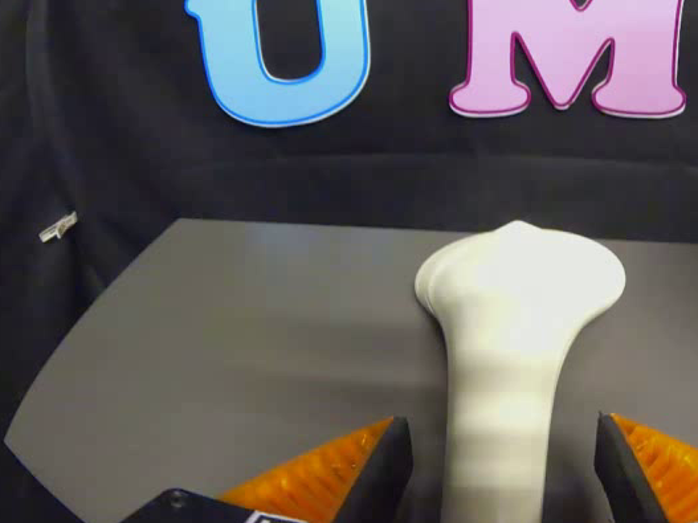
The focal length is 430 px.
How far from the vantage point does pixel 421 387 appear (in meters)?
0.217

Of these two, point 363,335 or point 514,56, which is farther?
point 514,56

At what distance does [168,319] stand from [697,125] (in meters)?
0.710

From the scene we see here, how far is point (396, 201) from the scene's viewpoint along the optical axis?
27.62 inches

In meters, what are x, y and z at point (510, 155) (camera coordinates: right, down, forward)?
(0.232, -0.183, 0.592)

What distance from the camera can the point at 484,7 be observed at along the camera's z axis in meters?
0.463

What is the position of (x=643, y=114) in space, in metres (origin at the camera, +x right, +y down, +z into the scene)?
(0.399, -0.248, 0.478)

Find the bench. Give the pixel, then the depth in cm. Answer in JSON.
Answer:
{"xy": [208, 352], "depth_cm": 27.4}

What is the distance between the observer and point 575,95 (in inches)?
19.68

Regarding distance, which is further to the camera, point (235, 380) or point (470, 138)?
point (470, 138)

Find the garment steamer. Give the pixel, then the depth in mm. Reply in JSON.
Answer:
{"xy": [499, 392], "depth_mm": 157}

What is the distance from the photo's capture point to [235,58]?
2.004 feet

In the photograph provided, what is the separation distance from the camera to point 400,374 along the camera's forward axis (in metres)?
0.227

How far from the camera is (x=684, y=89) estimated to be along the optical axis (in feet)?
1.407

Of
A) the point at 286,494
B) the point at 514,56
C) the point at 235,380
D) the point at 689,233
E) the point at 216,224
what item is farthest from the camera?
the point at 689,233

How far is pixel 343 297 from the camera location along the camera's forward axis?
0.281 m

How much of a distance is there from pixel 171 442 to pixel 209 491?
1.77 inches

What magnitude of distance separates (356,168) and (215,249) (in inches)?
14.87

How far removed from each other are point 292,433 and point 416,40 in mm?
554
